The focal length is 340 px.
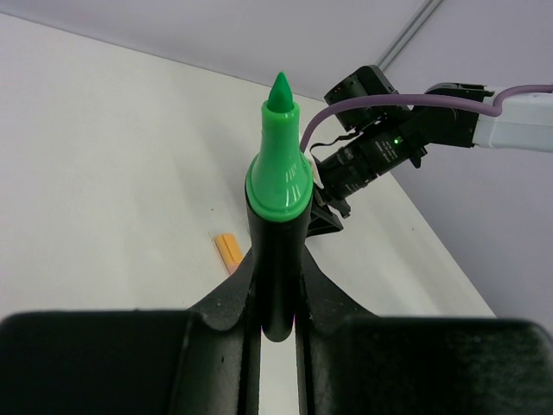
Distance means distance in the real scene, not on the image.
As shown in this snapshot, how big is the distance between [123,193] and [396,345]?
41.5 centimetres

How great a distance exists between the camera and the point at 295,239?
0.087 m

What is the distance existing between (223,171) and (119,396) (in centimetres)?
49.9

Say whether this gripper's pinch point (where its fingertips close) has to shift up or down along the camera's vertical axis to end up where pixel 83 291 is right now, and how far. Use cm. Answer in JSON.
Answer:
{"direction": "down", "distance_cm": 5.7}

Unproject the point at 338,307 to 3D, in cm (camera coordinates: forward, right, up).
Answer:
(8.3, 1.4, -2.4)

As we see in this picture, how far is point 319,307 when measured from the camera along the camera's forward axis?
0.083 m

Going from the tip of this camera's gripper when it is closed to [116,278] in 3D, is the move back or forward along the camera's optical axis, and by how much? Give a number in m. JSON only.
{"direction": "forward", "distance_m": 0.181}

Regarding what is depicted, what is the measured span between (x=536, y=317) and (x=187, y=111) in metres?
0.816

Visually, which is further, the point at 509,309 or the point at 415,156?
the point at 509,309

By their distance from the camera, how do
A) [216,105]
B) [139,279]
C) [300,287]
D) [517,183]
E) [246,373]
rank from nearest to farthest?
[246,373], [300,287], [139,279], [216,105], [517,183]

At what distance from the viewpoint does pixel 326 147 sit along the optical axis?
2.512ft

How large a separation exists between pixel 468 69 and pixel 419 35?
169 millimetres

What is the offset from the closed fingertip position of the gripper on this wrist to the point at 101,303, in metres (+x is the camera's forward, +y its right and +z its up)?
(0.160, -0.164, -0.069)

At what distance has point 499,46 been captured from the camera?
0.743 meters

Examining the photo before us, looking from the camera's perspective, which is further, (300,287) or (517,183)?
(517,183)

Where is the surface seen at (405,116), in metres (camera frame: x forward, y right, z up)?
(0.372, 0.137, 0.102)

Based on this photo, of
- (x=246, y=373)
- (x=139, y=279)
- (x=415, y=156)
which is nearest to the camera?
(x=246, y=373)

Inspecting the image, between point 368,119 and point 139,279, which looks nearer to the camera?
point 139,279

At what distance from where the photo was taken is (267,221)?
0.078 m

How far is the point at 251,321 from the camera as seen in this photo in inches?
3.32

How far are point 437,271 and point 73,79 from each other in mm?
715

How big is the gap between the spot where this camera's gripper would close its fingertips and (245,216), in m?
0.338

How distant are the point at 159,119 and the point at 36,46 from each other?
19.0cm

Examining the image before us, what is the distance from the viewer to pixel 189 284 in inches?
14.54

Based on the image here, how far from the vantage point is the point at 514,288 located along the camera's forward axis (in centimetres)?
73.7

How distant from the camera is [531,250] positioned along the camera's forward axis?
71.2 centimetres

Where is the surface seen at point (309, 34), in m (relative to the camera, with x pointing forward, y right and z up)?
(0.774, 0.065, 0.402)
